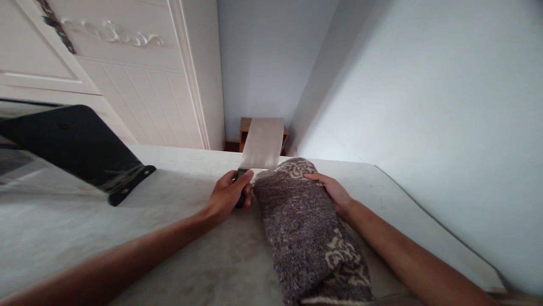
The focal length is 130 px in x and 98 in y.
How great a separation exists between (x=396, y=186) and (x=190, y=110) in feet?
3.435

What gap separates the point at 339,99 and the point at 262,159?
0.739 meters

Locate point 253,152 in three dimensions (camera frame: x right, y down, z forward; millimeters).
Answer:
(-35, -4, 298)

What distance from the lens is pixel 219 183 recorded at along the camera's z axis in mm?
247

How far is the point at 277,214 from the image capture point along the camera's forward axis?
229 mm

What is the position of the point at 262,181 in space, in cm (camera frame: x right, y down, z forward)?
(-1.5, 8.3, 29.1)

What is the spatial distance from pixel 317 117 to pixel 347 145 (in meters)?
0.405

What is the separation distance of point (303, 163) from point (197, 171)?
0.916 ft

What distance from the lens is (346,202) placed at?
25.7cm

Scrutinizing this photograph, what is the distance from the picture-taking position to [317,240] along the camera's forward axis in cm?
19.7

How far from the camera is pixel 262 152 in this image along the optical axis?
0.295 metres

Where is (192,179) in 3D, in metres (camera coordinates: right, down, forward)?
(-0.191, 0.086, 0.327)

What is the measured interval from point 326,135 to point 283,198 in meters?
0.732

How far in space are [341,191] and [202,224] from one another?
257 mm

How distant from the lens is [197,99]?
0.729 meters

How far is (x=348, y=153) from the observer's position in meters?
0.680

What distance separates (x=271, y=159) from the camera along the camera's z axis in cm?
28.1

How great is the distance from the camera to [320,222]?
0.216 meters
